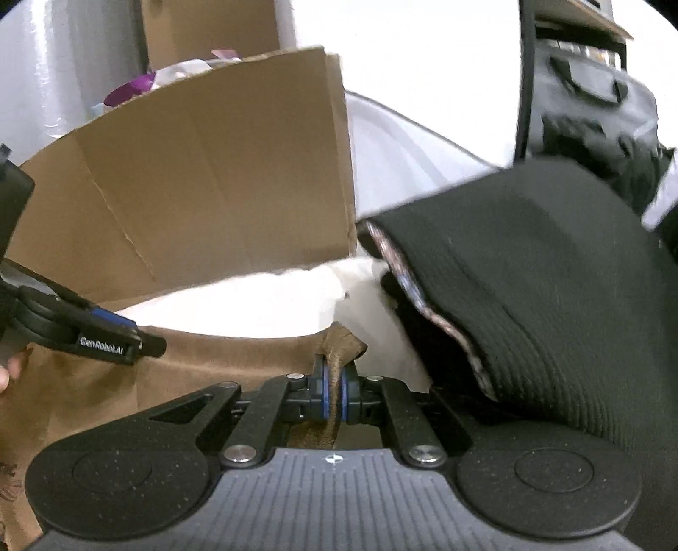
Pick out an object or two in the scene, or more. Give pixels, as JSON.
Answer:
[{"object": "folded black ribbed knit garment", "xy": [530, 297]}]

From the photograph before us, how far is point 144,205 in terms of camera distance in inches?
7.56

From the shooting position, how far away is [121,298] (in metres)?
0.276

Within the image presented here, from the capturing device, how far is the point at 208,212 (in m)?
0.205

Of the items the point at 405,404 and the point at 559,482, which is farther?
the point at 405,404

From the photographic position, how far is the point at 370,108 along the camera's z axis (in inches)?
9.74

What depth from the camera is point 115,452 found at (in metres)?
0.049

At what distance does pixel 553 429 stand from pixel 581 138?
348 mm

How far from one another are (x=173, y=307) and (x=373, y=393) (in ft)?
0.740

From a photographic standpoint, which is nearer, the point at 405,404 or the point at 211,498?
the point at 211,498

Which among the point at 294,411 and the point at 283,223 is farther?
the point at 283,223

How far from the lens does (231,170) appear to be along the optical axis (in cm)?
18.2

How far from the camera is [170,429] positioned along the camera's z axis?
0.201ft

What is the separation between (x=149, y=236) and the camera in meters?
0.213

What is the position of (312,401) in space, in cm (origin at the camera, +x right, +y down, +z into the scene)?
(-0.9, 3.4, 9.3)

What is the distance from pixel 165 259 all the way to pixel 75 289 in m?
0.167

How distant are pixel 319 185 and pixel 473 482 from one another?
0.618ft

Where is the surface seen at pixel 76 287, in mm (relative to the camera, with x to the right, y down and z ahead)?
(-306, -4, 265)
